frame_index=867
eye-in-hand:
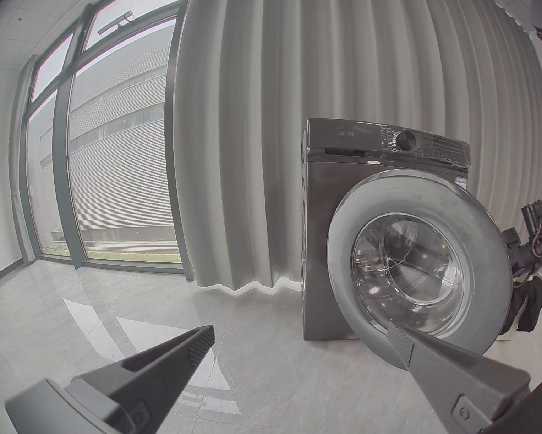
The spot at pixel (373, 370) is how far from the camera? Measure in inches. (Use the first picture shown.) about 19.1 inches
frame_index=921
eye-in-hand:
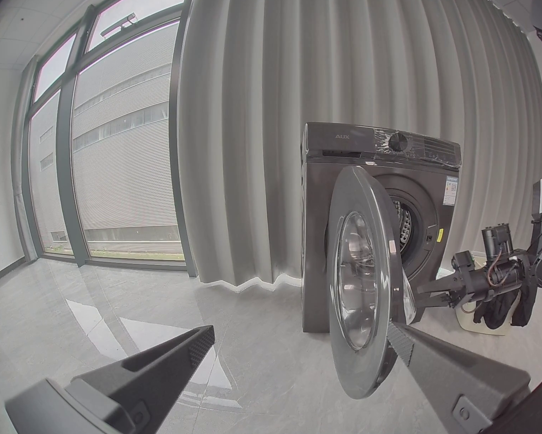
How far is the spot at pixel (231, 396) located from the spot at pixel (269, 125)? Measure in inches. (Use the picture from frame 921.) about 46.2 inches
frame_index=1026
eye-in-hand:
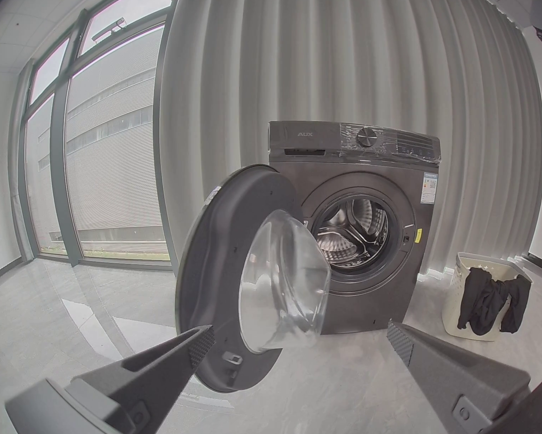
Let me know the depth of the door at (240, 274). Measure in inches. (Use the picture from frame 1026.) about 9.6 inches
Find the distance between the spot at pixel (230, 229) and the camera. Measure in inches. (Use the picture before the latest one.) about 40.5 inches
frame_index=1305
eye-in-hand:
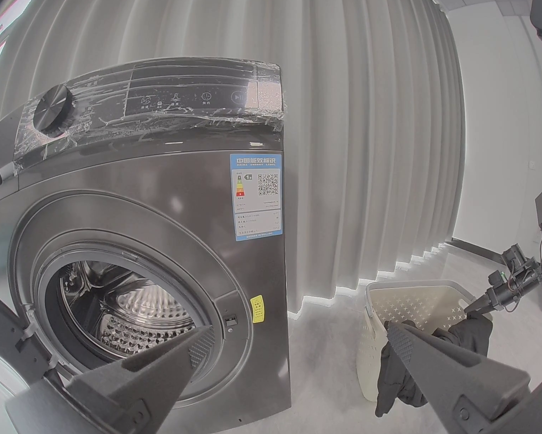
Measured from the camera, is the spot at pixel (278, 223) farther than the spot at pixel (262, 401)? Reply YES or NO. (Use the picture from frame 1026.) NO
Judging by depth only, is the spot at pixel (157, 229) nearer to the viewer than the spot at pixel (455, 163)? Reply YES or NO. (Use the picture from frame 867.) NO
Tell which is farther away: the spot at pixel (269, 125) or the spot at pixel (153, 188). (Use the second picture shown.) the spot at pixel (153, 188)
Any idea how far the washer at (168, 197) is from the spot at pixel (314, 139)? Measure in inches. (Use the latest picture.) about 28.4 inches
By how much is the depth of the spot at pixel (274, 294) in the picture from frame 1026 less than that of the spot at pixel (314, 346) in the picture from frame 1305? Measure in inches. 15.7 inches
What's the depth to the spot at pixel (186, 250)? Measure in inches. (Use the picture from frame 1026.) about 7.6 inches
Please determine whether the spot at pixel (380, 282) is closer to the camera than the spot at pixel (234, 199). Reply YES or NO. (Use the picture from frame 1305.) NO
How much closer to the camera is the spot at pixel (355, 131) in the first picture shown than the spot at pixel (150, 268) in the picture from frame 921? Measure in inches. 37.0 inches
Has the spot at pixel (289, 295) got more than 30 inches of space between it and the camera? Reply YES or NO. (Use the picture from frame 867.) YES
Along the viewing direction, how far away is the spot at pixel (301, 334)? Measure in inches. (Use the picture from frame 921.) about 28.5 inches
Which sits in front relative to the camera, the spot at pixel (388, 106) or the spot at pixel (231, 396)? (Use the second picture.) the spot at pixel (231, 396)
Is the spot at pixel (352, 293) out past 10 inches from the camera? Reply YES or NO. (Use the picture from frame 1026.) YES
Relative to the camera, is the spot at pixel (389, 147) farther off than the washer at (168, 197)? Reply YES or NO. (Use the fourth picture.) YES
